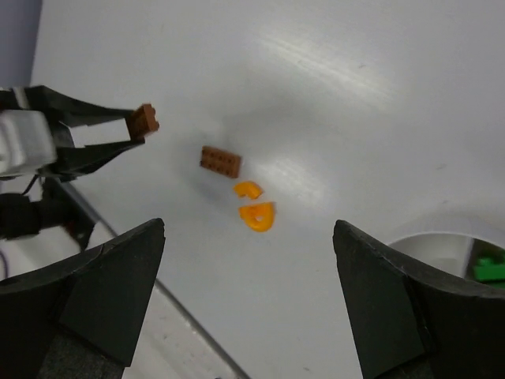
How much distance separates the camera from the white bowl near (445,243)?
29 cm

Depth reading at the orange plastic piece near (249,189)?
42 cm

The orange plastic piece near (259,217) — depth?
42 cm

